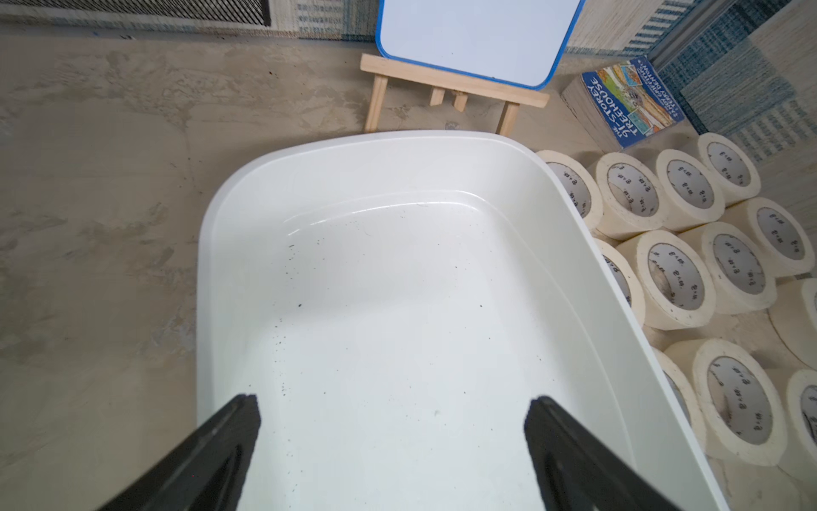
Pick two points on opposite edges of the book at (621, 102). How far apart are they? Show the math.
Actual span ~ 13.8 cm
Edges: (604, 68), (640, 141)
Span in pixels = sqrt((640 - 604)**2 + (141 - 68)**2) = 81 px
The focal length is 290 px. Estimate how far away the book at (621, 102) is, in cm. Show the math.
Distance from the camera = focal length * actual span / span in pixels = 290 * 13.8 / 81 = 49.4 cm
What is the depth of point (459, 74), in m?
0.315
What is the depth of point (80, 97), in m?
0.299
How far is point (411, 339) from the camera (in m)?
0.282
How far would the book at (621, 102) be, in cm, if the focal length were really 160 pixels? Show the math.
Distance from the camera = focal length * actual span / span in pixels = 160 * 13.8 / 81 = 27.3 cm
